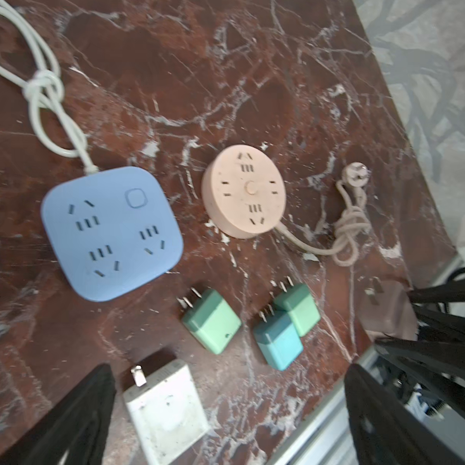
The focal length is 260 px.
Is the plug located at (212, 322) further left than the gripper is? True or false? true
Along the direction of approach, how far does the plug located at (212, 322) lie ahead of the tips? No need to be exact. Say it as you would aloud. thirteen centimetres
